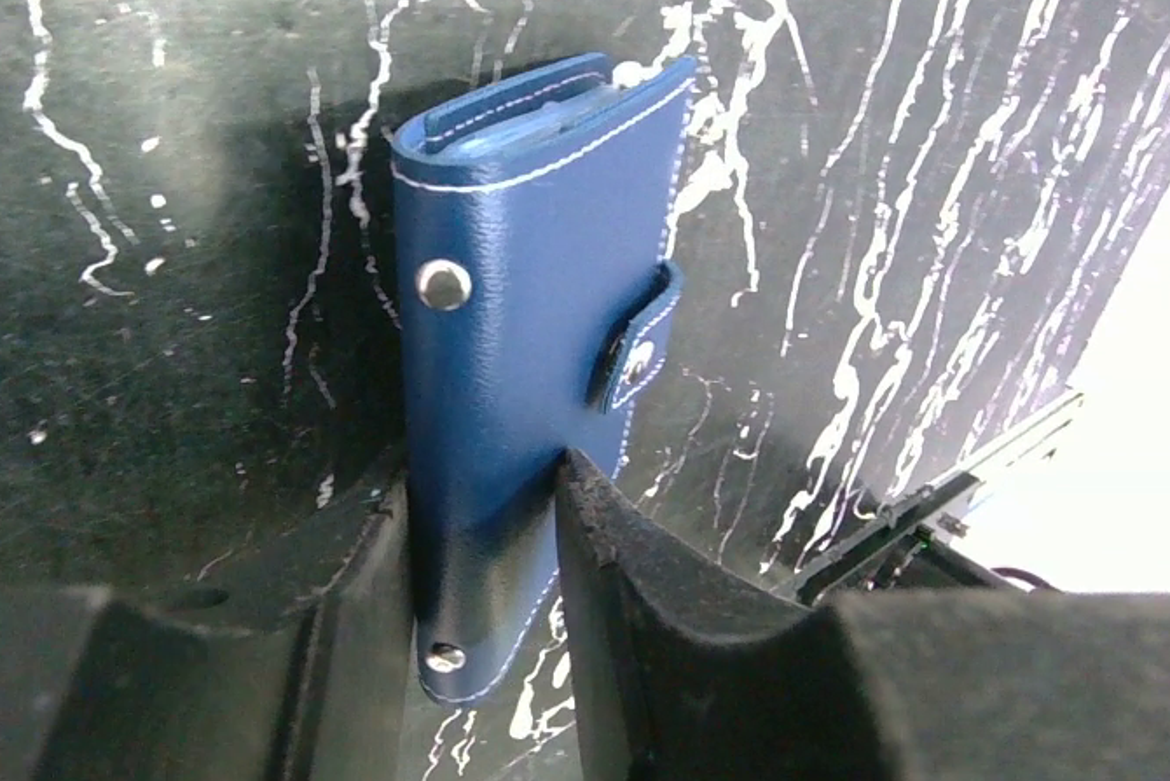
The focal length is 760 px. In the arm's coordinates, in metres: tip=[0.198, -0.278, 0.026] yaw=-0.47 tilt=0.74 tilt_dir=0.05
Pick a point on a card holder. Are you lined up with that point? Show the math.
Card holder: pixel (540, 285)
Where the gripper would land, going straight down: (446, 430)
Gap right in the picture ≈ -0.007 m, after correcting for the viewing angle (in raw pixels, the point is right of the landing spot)
Gap up in the picture ≈ 0.048 m
Picture right, in the arm's axes = (cos(yaw), sin(yaw)) = (cos(-0.47), sin(-0.47)) = (0.892, -0.453)
Picture up, in the arm's axes = (-sin(yaw), cos(yaw)) = (0.453, 0.892)
Move = gap right × picture right + gap up × picture up = -0.007 × (0.892, -0.453) + 0.048 × (0.453, 0.892) = (0.015, 0.046) m
Goal = tip + move = (0.198, -0.278) + (0.015, 0.046) = (0.213, -0.232) m
Length of the move = √(0.015² + 0.046²) = 0.048 m
Lined up (within 0.02 m)? 0.048 ≥ 0.02, so no
